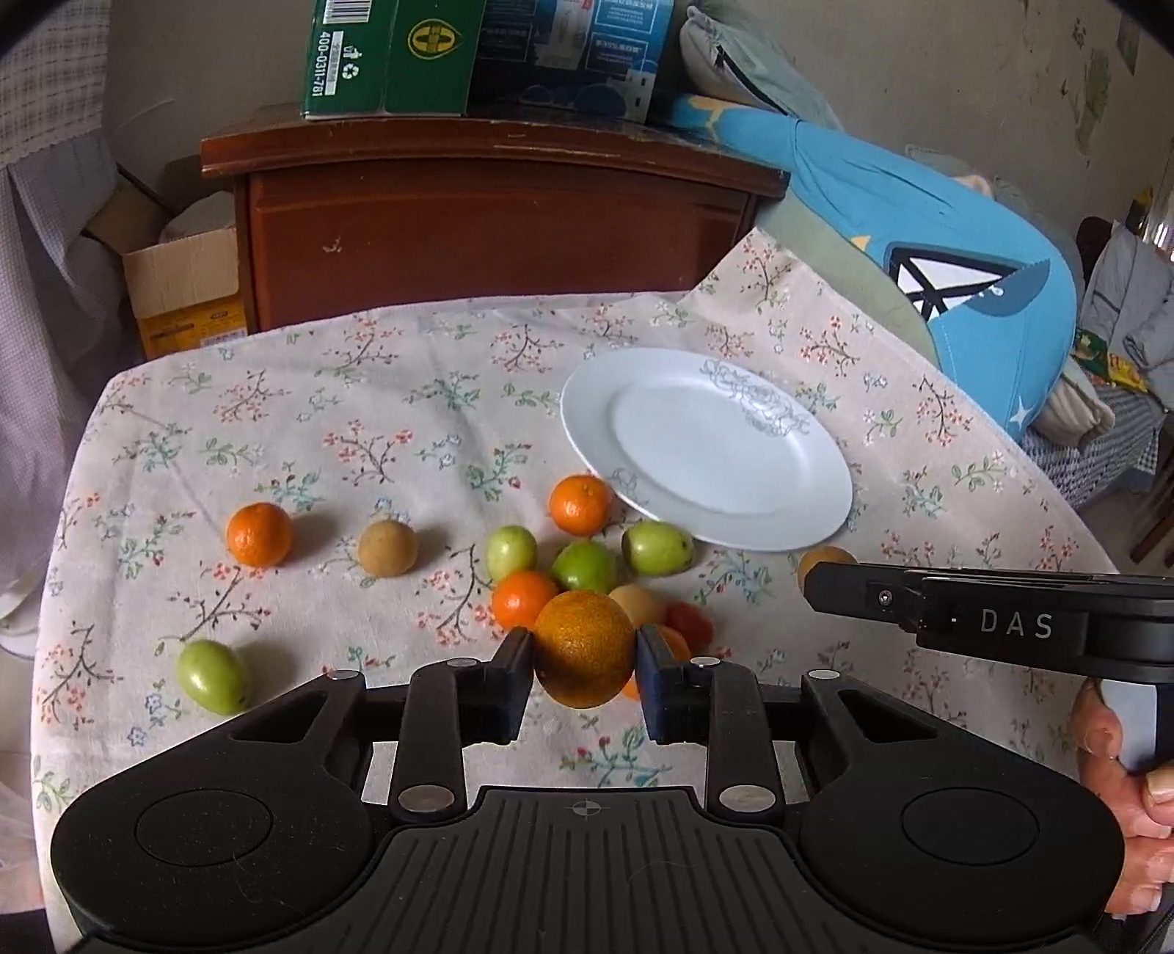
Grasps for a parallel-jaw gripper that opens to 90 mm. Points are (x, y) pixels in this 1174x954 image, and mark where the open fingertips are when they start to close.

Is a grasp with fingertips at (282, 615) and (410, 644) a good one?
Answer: No

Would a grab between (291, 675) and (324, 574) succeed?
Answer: No

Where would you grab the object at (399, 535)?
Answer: [[341, 608], [432, 514]]

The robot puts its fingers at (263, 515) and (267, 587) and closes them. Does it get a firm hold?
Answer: Yes

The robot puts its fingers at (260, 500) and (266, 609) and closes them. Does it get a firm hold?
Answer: Yes

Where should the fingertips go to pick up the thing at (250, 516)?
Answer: [[204, 597], [327, 503]]

